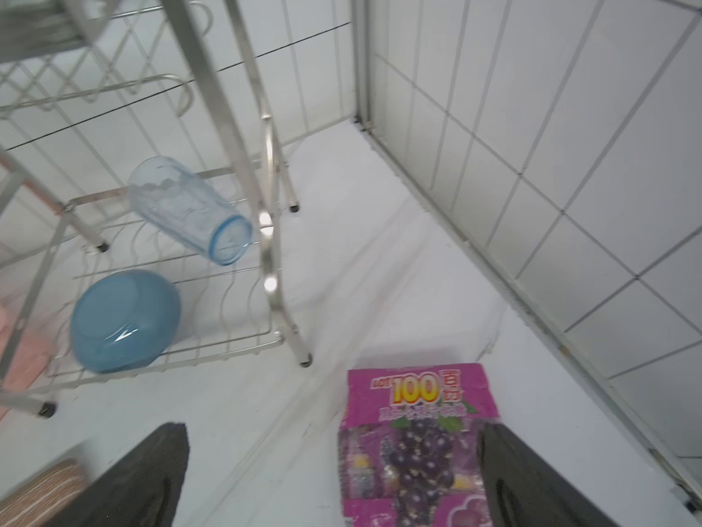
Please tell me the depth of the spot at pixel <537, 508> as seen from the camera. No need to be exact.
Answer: It's 7 centimeters away.
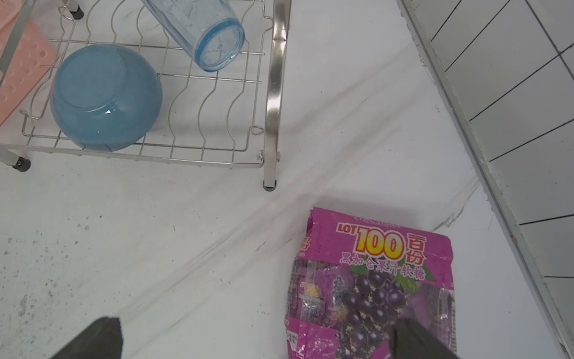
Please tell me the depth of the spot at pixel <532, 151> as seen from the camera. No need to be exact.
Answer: It's 36 centimeters away.
